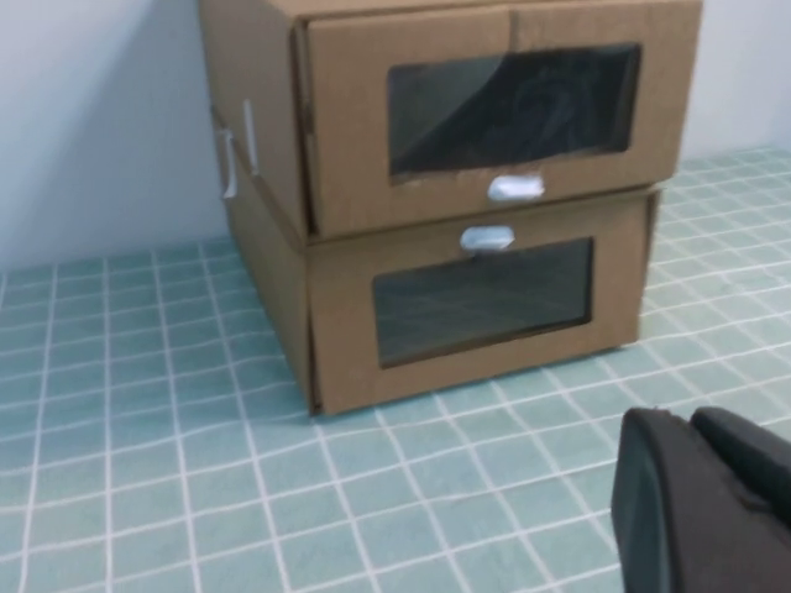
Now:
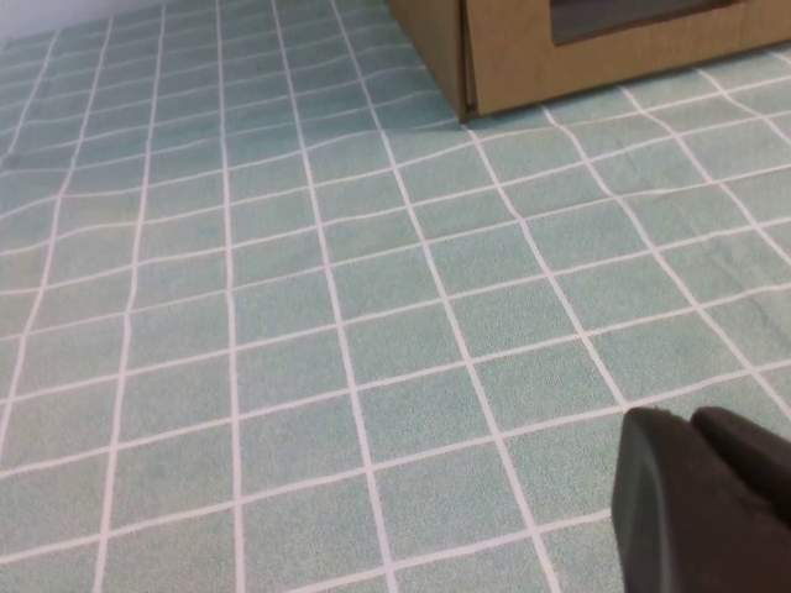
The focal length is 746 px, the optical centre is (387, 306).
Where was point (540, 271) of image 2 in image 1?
[364, 569]
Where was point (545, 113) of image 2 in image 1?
[377, 413]
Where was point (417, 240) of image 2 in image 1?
[269, 536]
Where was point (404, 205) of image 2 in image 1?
[261, 498]
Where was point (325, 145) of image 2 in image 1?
[197, 433]
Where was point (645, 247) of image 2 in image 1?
[442, 549]
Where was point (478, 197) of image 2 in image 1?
[321, 493]
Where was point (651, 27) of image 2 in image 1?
[454, 356]
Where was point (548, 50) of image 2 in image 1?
[377, 372]
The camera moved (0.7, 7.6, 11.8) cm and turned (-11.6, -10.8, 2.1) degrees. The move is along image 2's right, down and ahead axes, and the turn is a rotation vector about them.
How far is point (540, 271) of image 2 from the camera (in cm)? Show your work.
In image 1: (364, 569)
Lens distortion: small
Corrected for the turn = (364, 569) rotated by (11.6, 10.8, -2.1) degrees = (510, 408)
Shift in y = 408 - 271 = 137 px
Pixels from centre = 408 - 306 = 102 px
Depth = (focal length · move down - pixels from centre · move ahead) / shift = (746 · 7.6 - 102 · 11.8) / 137 = (5669.6 - 1203.6) / 137 = 4466 / 137 = 32.6 cm
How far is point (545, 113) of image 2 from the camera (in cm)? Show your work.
In image 1: (377, 413)
Lens distortion: small
Corrected for the turn = (377, 413) rotated by (11.6, 10.8, -2.1) degrees = (520, 259)
Shift in y = 259 - 113 = 146 px
Pixels from centre = 259 - 306 = -47 px
Depth = (focal length · move down - pixels from centre · move ahead) / shift = (746 · 7.6 - (-47) · 11.8) / 146 = (5669.6 - (-554.6)) / 146 = 6224.2 / 146 = 42.6 cm
